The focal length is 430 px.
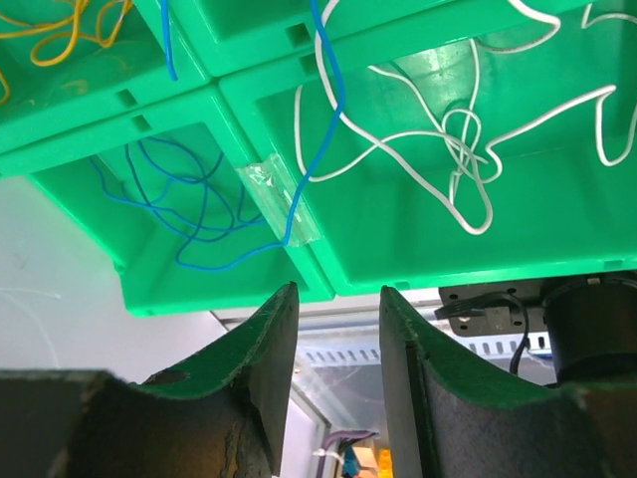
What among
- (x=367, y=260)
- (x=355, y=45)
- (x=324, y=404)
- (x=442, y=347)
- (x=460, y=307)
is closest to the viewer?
(x=442, y=347)

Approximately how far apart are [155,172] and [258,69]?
17.2cm

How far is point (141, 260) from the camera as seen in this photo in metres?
0.30

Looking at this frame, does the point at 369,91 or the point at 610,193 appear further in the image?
the point at 369,91

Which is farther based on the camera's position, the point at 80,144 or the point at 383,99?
the point at 383,99

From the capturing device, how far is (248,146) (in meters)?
0.16

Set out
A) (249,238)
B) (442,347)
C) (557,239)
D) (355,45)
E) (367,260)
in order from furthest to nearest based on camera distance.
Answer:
1. (249,238)
2. (367,260)
3. (557,239)
4. (355,45)
5. (442,347)

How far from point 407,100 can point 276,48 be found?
0.10m

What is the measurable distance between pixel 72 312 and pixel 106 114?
0.17 m

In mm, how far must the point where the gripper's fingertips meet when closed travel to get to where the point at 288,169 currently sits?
53

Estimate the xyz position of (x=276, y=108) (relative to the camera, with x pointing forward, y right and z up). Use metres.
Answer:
(0.159, -0.015, 0.048)

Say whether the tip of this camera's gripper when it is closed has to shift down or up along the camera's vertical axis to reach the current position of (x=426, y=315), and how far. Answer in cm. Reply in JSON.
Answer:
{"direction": "down", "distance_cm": 4.3}

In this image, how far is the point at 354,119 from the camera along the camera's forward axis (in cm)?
23.1

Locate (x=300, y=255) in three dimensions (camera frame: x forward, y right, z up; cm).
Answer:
(20.0, -0.8, -0.8)

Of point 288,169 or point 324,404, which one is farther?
point 324,404

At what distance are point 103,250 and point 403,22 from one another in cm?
27.0

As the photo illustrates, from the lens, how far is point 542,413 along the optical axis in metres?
0.04

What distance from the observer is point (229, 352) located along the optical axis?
88 mm

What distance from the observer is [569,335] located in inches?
9.90

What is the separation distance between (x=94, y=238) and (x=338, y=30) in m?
0.23

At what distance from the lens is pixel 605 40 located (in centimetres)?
17.9

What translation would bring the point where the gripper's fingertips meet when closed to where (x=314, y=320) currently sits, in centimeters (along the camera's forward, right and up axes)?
(23.6, -1.0, -5.4)

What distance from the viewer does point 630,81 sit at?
18.6cm

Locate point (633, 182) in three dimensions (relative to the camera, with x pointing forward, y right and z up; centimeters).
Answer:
(18.3, 14.0, 2.5)

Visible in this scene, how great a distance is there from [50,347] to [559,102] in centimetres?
31.8

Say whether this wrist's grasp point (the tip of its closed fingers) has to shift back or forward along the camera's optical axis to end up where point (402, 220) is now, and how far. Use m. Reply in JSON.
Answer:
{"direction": "forward", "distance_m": 0.076}

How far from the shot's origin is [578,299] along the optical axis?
0.848 ft
